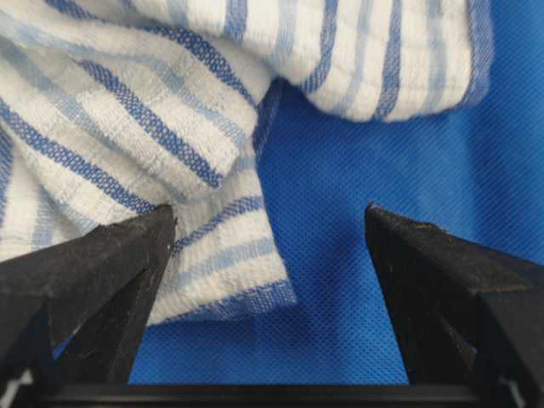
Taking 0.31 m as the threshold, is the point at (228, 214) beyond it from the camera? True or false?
False
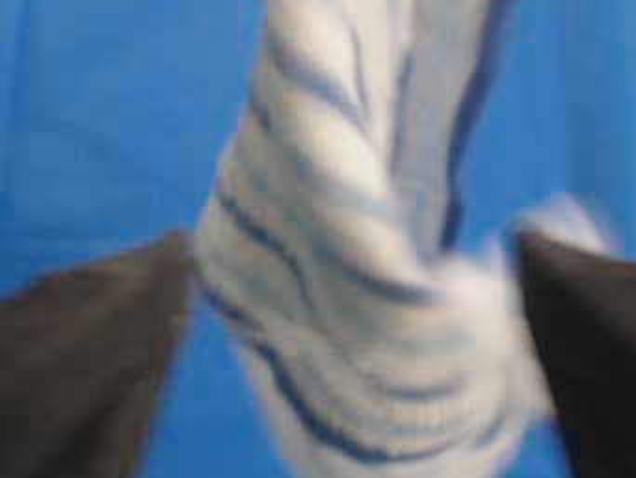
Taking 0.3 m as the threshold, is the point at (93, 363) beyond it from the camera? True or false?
False
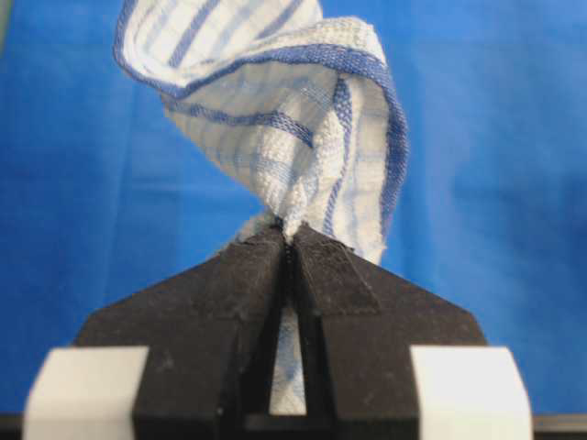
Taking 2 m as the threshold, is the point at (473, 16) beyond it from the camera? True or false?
False
